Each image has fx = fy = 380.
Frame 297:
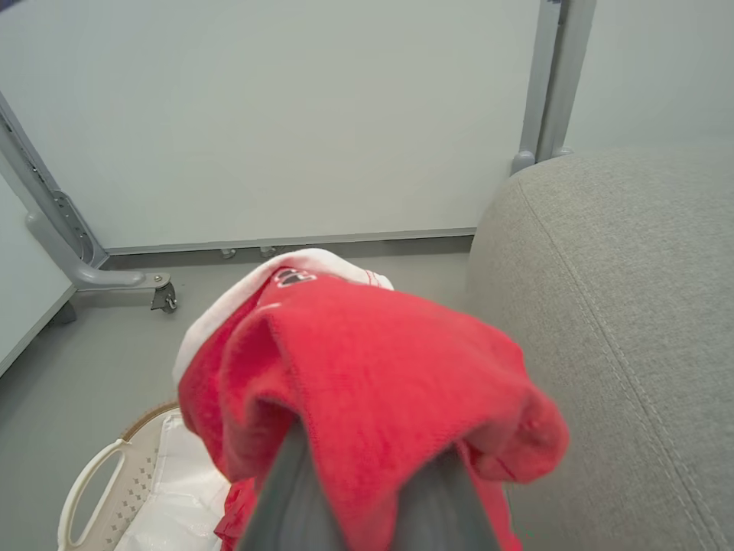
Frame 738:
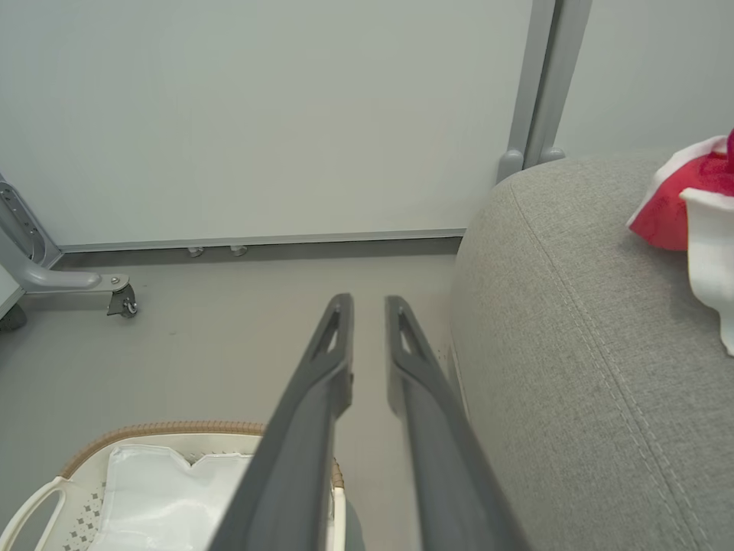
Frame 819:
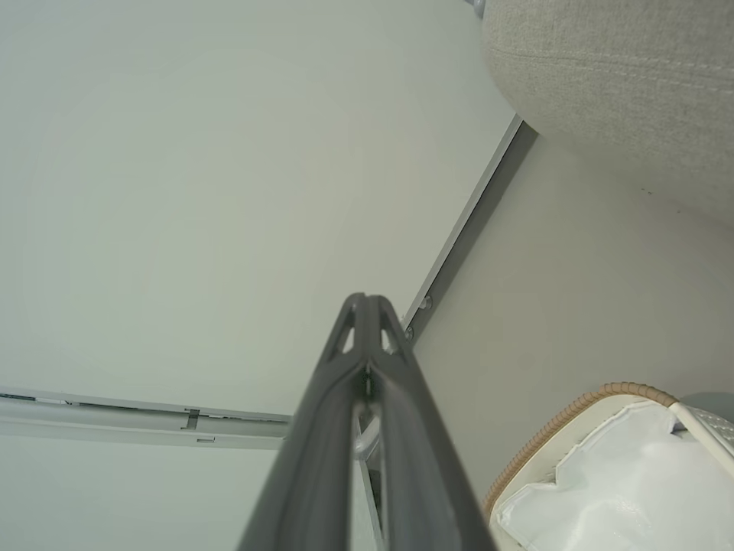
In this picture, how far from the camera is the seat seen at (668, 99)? 0.177 m
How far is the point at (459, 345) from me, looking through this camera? 0.759 m
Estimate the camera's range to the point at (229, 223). 0.637 m
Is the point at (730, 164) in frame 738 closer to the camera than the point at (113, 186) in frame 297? yes
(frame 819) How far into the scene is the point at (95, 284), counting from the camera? 0.635 m
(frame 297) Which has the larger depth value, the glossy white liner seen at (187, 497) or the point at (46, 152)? the point at (46, 152)
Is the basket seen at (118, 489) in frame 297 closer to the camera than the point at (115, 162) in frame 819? yes
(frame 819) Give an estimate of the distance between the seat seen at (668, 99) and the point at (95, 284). 0.777 m
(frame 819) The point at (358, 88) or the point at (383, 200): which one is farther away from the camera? the point at (383, 200)
